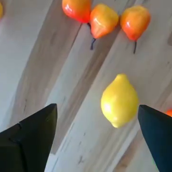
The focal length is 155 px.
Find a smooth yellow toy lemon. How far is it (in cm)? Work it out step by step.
Pixel: (120, 101)
Opposite edges: (108, 85), (131, 120)
Apparent size = √((131 - 108)² + (120 - 85)²) = 42 px
True size ≈ 4.9 cm
Depth = focal length × true size / apparent size = 155 × 4.9 / 42 = 18.1 cm
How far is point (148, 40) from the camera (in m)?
0.192
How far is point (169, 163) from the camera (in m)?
0.074
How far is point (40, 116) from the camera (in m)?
0.084
